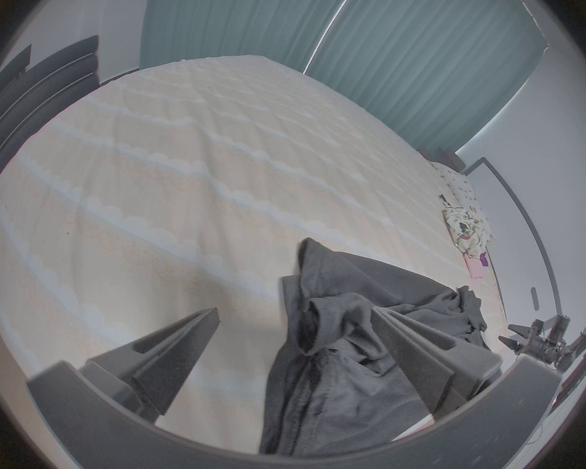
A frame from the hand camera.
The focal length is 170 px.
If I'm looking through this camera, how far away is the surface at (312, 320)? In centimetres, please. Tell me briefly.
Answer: 12.2 cm from the camera.
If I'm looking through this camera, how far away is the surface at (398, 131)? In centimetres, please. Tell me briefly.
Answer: 123.9 cm from the camera.
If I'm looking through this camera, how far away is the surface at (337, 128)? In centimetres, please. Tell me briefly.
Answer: 38.0 cm from the camera.
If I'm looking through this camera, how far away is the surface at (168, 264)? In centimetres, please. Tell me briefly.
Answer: 9.9 cm from the camera.
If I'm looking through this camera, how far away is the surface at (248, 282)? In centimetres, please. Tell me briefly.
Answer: 12.1 cm from the camera.
